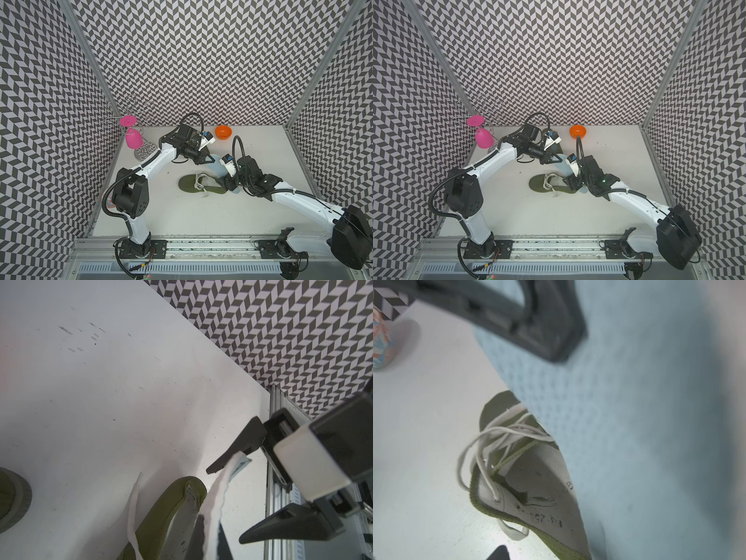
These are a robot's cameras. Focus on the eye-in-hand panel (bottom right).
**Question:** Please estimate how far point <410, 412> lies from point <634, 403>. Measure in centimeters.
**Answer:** Approximately 39.3 centimeters.

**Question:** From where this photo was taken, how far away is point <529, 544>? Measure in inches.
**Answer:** About 8.7 inches from the camera.

